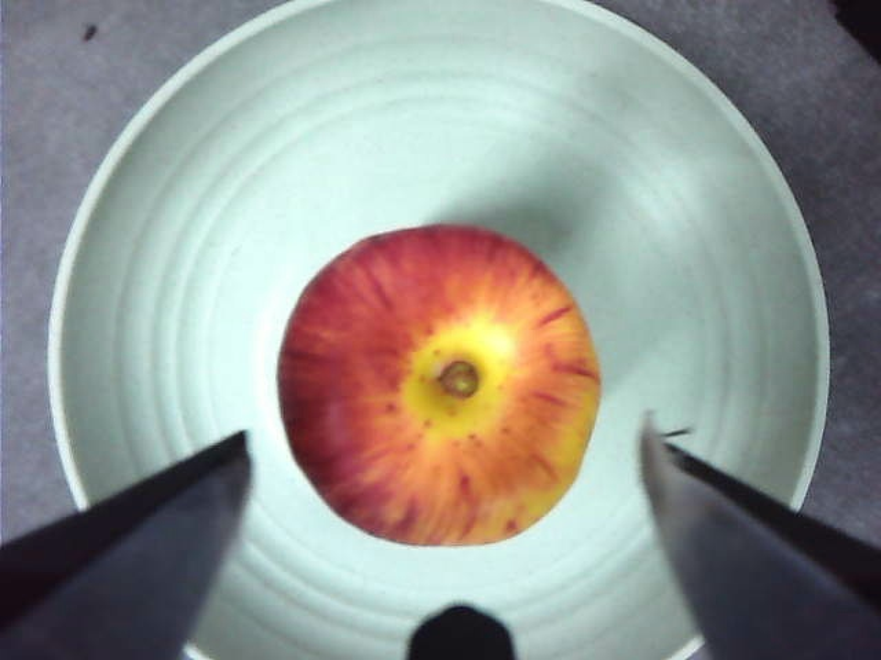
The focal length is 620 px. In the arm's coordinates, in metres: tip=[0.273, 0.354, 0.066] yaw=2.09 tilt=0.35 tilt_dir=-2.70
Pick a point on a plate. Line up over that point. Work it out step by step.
Plate: pixel (208, 206)
Where the gripper would land: (450, 447)
Offset right in the image ≈ -0.064 m
Offset up in the image ≈ 0.056 m
Image right, in the arm's axes = (cos(yaw), sin(yaw)) = (cos(2.09), sin(2.09)) = (-0.496, 0.868)
Image up, in the arm's axes = (-sin(yaw), cos(yaw)) = (-0.868, -0.496)
Move = offset right * image right + offset up * image up = -0.064 * (-0.496, 0.868) + 0.056 * (-0.868, -0.496) = (-0.017, -0.083) m
Target = tip + move = (0.273, 0.354) + (-0.017, -0.083) = (0.256, 0.271) m
Distance to move = sqrt((-0.017)^2 + (-0.083)^2) = 0.085 m
Already lined up (within 0.02 m)? 0.085 >= 0.02, so no
